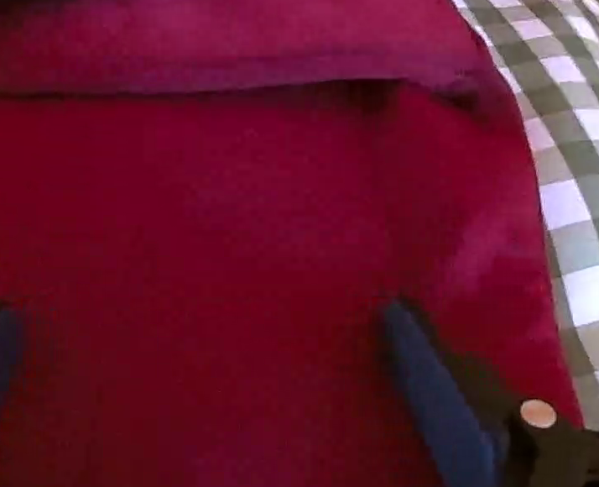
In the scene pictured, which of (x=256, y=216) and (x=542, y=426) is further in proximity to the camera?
(x=256, y=216)

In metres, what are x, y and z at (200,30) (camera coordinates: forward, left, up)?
(0.152, 0.030, 0.067)

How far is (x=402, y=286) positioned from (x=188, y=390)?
5.5 centimetres

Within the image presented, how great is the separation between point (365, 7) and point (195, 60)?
5.8 centimetres

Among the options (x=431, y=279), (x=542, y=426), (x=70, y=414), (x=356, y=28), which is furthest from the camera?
(x=356, y=28)

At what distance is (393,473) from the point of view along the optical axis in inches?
3.91

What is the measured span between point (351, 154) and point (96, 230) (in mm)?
74

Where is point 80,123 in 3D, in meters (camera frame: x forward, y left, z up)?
(0.152, 0.069, 0.038)

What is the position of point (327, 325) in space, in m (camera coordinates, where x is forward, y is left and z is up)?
(0.118, -0.007, -0.019)

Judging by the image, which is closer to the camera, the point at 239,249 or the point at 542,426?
the point at 542,426

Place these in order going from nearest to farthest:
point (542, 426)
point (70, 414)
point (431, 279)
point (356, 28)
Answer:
point (542, 426)
point (70, 414)
point (431, 279)
point (356, 28)

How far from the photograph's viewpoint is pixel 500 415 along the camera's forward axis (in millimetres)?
81

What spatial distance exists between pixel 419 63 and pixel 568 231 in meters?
0.07

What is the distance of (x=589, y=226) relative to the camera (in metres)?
0.14

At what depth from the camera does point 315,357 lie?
11.4 centimetres

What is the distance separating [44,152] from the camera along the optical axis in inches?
5.72

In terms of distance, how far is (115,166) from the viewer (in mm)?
142

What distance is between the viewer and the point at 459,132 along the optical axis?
0.481ft

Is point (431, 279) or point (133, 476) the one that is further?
point (431, 279)

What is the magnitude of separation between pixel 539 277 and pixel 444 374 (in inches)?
1.92

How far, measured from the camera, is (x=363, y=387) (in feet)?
0.36

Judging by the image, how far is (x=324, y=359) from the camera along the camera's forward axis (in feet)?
0.37

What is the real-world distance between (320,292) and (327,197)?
28 mm
